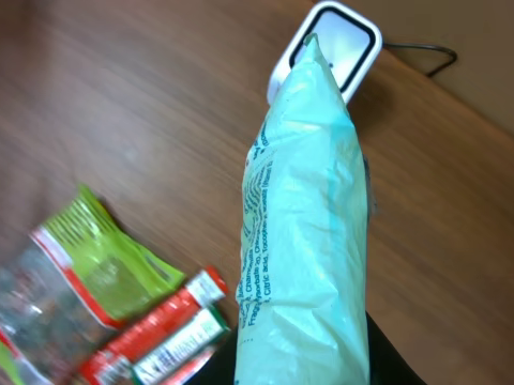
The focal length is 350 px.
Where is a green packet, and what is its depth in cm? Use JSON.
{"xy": [53, 301], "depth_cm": 32.9}
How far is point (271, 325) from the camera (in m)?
0.061
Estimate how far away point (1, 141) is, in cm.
38.3
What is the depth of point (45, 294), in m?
0.330
